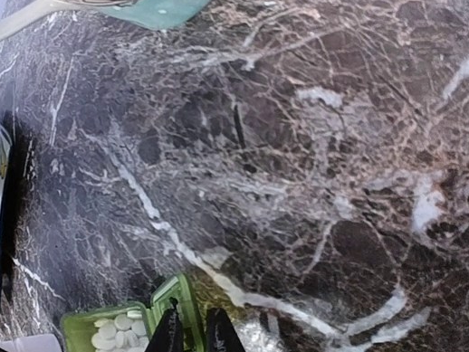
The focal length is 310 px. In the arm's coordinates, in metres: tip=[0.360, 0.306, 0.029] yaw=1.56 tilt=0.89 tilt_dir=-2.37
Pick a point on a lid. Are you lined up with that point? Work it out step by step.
Lid: at (188, 309)
Going straight down, the gripper lands at: (194, 320)
Error right in the picture ≈ 0.001 m
Error up in the picture ≈ 0.006 m
Picture right, in the arm's axes = (cos(yaw), sin(yaw)) = (cos(1.56), sin(1.56)) = (0.011, 1.000)
Picture up, in the arm's axes = (-sin(yaw), cos(yaw)) = (-1.000, 0.011)
Move = error right × picture right + error up × picture up = 0.001 × (0.011, 1.000) + 0.006 × (-1.000, 0.011) = (-0.006, 0.001) m
Target = tip + move = (0.360, 0.306) + (-0.006, 0.001) = (0.354, 0.307) m
Length of the move = √((-0.006)² + 0.001²) = 0.006 m
Lined up (within 0.02 m)? 0.006 < 0.02, so yes
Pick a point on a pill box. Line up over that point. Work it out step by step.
Pill box: at (78, 326)
Going straight down, the gripper lands at: (194, 320)
Error right in the picture ≈ -0.056 m
Error up in the picture ≈ -0.016 m
Picture right, in the arm's axes = (cos(yaw), sin(yaw)) = (cos(1.56), sin(1.56)) = (0.011, 1.000)
Picture up, in the arm's axes = (-sin(yaw), cos(yaw)) = (-1.000, 0.011)
Move = error right × picture right + error up × picture up = -0.056 × (0.011, 1.000) + (-0.016) × (-1.000, 0.011) = (0.015, -0.056) m
Target = tip + move = (0.360, 0.306) + (0.015, -0.056) = (0.375, 0.250) m
Length of the move = √(0.015² + (-0.056)²) = 0.058 m
Lined up before the move (within 0.02 m)? 0.058 ≥ 0.02, so no
